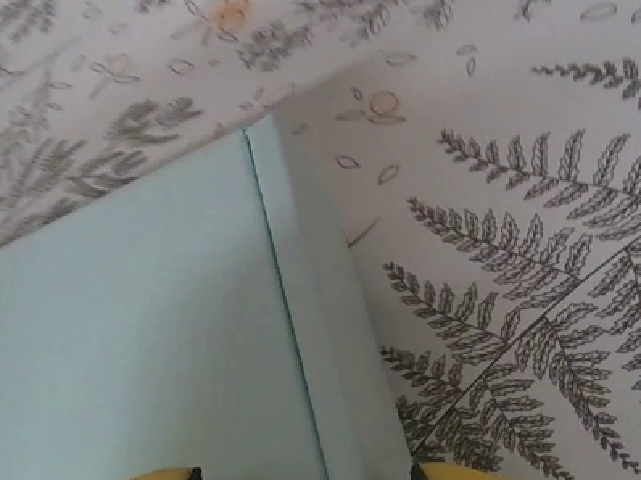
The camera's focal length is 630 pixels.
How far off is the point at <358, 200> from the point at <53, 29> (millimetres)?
Straight line: 140mm.

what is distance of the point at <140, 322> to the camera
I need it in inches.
The camera is 4.5in from the point at <140, 322>.

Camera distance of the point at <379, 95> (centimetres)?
Roughly 17.5cm.

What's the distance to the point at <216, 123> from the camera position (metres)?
It's about 0.189m away.

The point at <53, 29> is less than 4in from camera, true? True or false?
False

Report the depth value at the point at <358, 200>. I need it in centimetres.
16.5cm.

